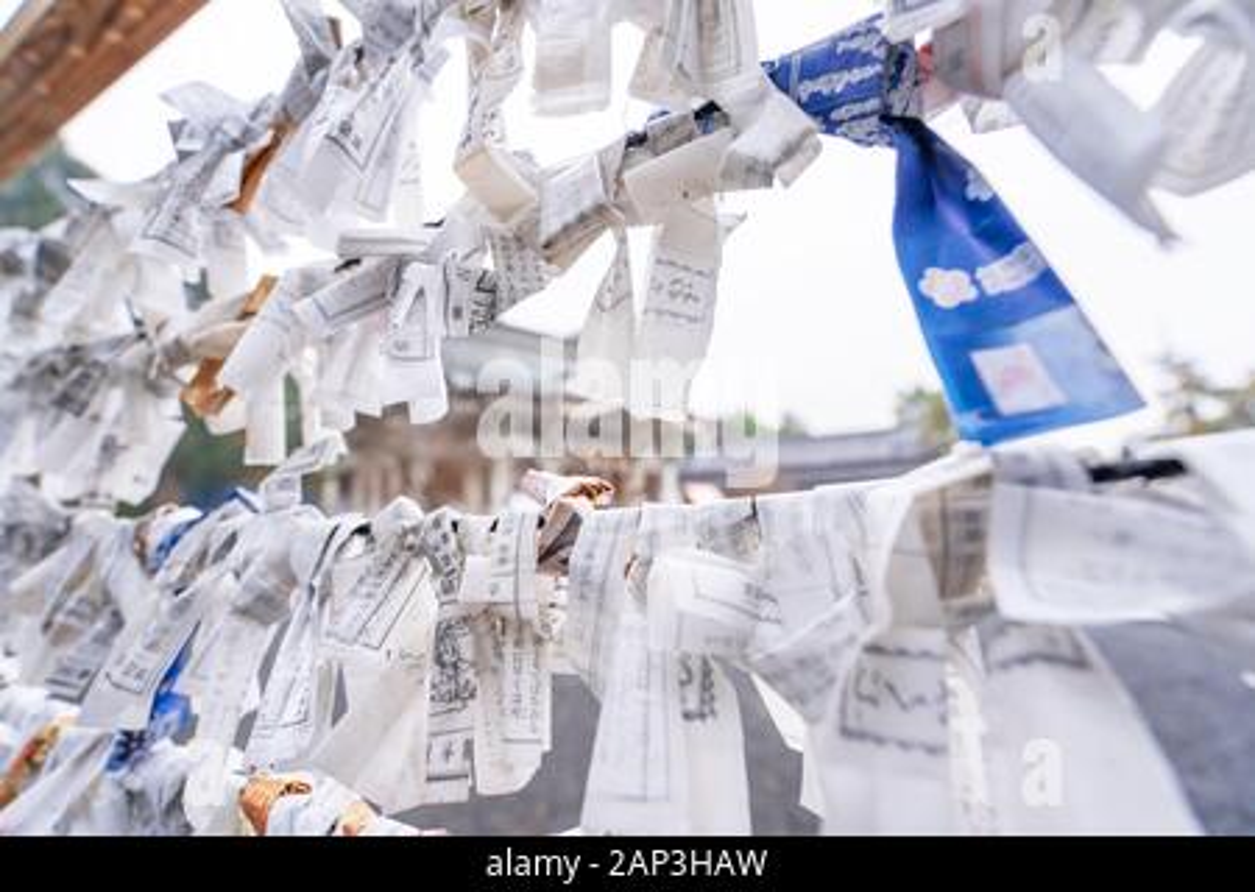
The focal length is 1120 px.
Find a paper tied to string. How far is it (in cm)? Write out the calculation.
Position in the image: (963, 255)
Edges: (829, 43), (1069, 422)
Span in the image = √((1069 − 829)² + (422 − 43)²) = 449 px
Physical span ≈ 11.0 cm
Distance = focal length × physical span / span in the image = 1120 × 11.0 / 449 = 27.4 cm
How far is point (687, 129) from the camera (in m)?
0.35
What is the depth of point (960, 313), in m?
0.27
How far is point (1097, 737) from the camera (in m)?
0.25
